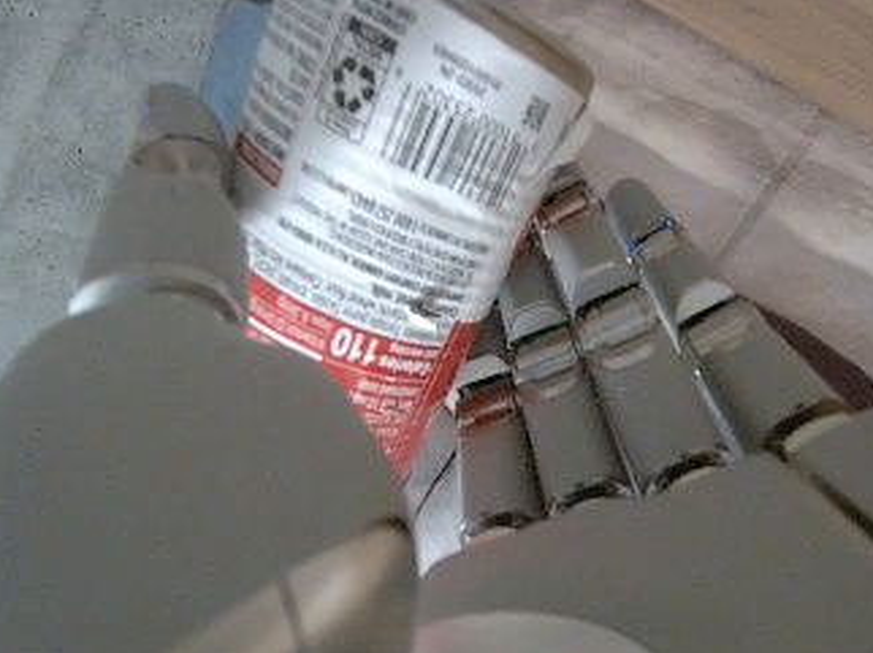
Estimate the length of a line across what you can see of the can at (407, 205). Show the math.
True size ≈ 5.1 cm
Edges: (238, 113), (507, 260)
Size in pixels = √((507 - 238)² + (260 - 113)²) = 307 px
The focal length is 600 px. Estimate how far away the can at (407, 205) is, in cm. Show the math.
Depth = focal length × true size / size in pixels = 600 × 5.1 / 307 = 10.0 cm
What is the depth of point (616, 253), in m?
0.12
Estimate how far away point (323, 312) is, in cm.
10.4
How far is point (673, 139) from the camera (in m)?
0.54
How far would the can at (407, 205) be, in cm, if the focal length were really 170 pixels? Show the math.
Depth = focal length × true size / size in pixels = 170 × 5.1 / 307 = 2.8 cm
